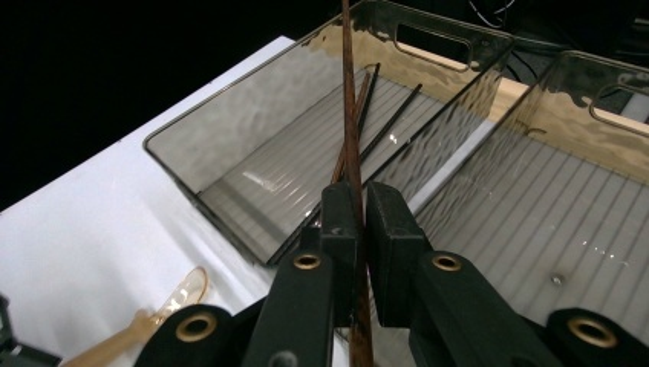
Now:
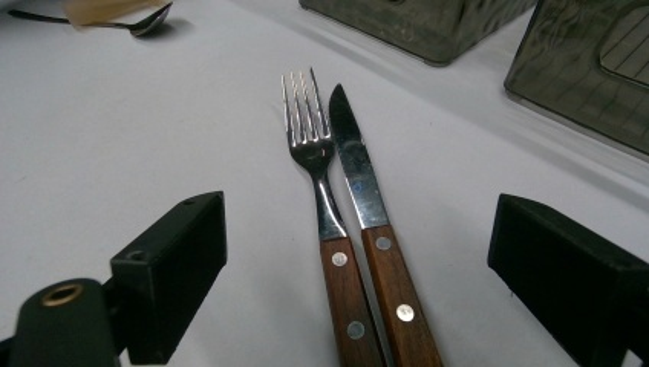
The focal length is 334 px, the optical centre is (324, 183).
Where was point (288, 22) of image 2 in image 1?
out of view
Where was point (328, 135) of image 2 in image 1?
out of view
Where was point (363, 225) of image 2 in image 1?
out of view
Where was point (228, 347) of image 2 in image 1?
out of view
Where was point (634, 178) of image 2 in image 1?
out of view
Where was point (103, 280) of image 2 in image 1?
out of view
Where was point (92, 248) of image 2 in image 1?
out of view
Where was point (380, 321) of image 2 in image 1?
out of view
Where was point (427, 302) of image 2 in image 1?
out of view
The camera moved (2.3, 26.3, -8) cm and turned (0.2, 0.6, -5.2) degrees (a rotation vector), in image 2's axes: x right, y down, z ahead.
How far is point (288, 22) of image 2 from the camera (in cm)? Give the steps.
In image 1: out of view, so can't triangulate
Estimated depth: about 27.0 cm
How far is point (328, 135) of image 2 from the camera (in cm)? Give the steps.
In image 1: out of view, so can't triangulate
Estimated depth: about 18.0 cm
